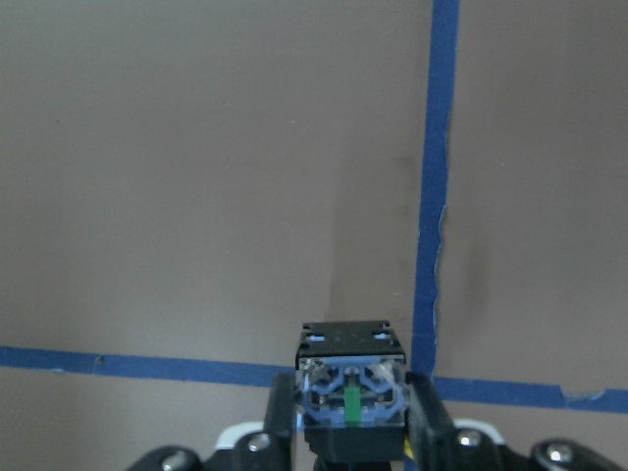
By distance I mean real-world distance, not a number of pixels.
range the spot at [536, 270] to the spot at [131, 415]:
0.181 m
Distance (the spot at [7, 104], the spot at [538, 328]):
0.238 m
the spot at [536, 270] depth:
0.175 m
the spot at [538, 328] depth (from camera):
0.177 m
